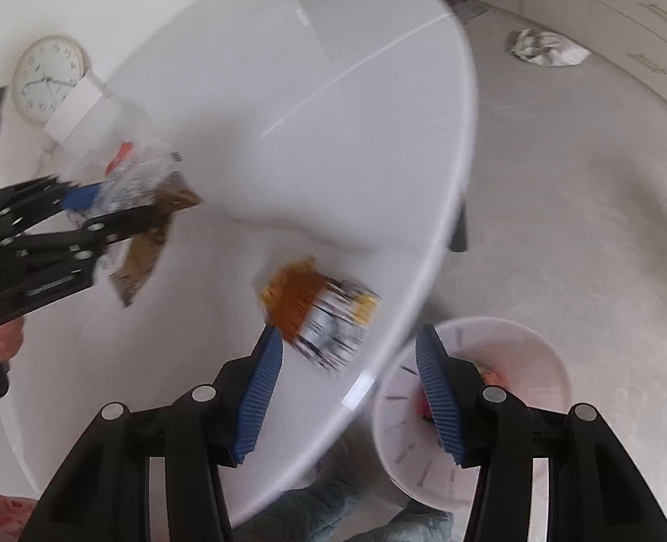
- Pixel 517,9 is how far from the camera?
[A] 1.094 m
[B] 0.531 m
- A
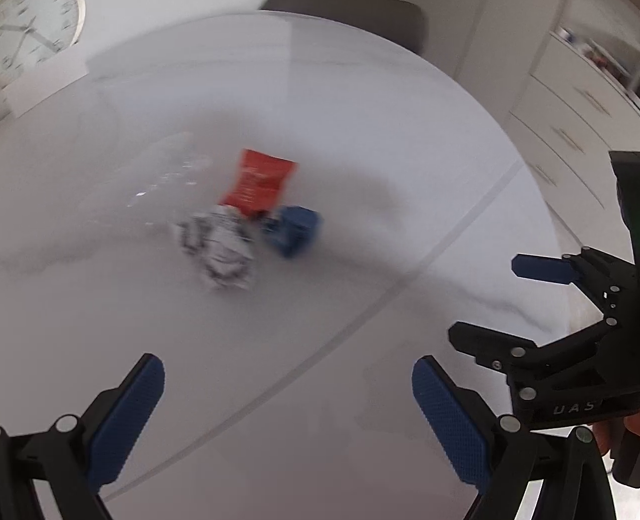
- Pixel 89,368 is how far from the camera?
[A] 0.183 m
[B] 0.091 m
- A
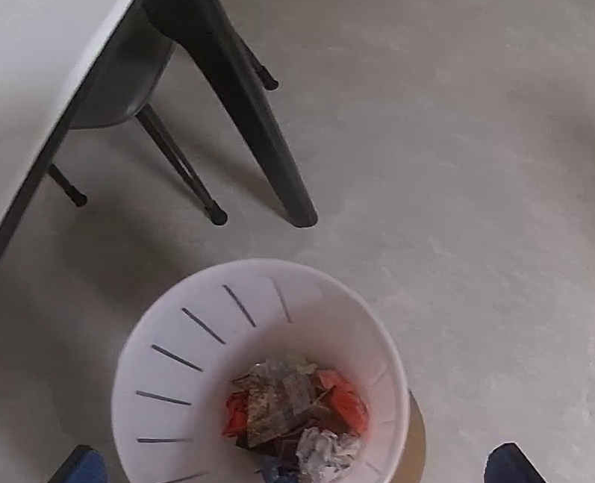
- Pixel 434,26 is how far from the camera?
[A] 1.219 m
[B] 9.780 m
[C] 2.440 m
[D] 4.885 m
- A
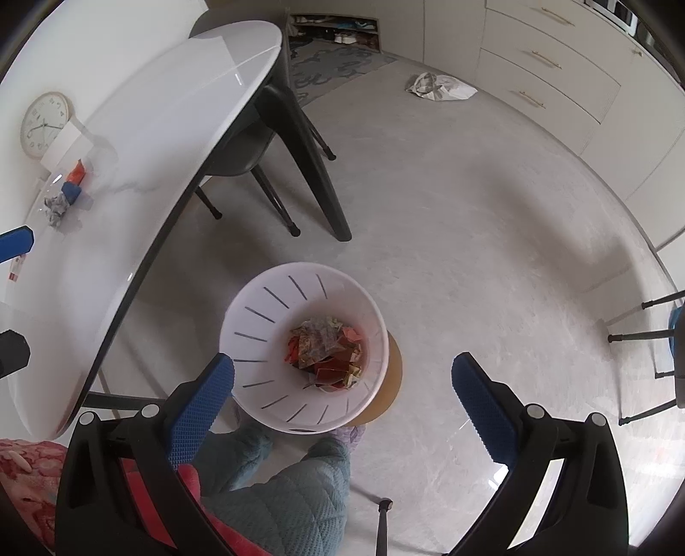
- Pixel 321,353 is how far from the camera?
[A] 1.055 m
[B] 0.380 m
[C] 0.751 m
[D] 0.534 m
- D
